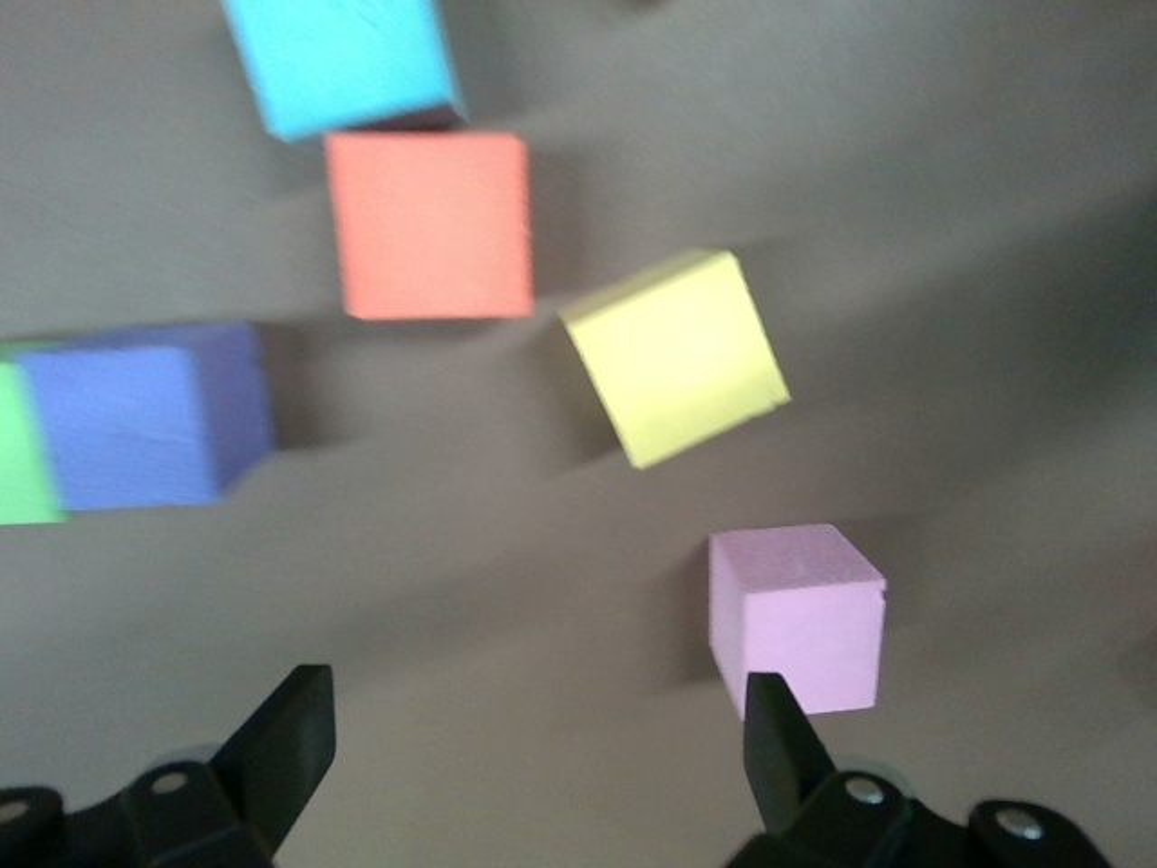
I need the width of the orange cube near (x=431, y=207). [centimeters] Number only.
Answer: 6.4
